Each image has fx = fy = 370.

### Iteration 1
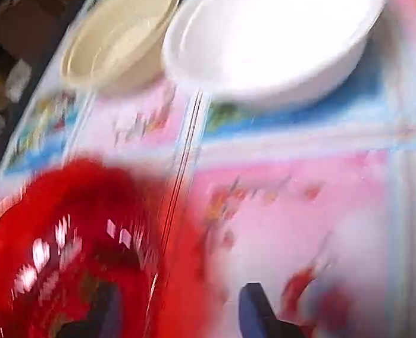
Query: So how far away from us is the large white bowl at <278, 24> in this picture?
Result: The large white bowl at <278, 24> lies at roughly 25.3 cm from the camera.
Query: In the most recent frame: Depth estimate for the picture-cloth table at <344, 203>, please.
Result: The estimated depth of the picture-cloth table at <344, 203> from the camera is 18.0 cm.

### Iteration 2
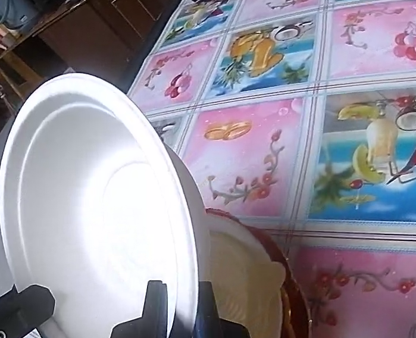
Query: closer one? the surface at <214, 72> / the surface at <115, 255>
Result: Of the surface at <214, 72> and the surface at <115, 255>, the lower depth value goes to the surface at <115, 255>.
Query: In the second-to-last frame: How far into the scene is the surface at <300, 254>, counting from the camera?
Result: The distance between the camera and the surface at <300, 254> comes out to 17.8 cm.
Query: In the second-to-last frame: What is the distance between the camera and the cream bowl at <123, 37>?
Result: The cream bowl at <123, 37> appears at a camera distance of 38.4 cm.
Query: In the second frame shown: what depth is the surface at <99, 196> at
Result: The distance from the camera to the surface at <99, 196> is 17.9 cm.
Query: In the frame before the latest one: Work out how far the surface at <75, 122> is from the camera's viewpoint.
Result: The camera is separated from the surface at <75, 122> by 36.4 cm.
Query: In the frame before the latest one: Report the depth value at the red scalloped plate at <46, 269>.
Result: Seen from the camera, the red scalloped plate at <46, 269> lies at a depth of 25.3 cm.
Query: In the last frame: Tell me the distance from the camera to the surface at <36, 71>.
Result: From the lens, the surface at <36, 71> is about 204.0 cm away.
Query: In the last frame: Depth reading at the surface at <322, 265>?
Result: The surface at <322, 265> has a depth from the camera of 23.9 cm.
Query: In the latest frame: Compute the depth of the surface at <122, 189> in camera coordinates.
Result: The z-distance from the camera to the surface at <122, 189> is 17.2 cm.
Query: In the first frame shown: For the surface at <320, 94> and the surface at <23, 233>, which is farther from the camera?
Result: Between the surface at <320, 94> and the surface at <23, 233>, the object deeper in the scene is the surface at <23, 233>.
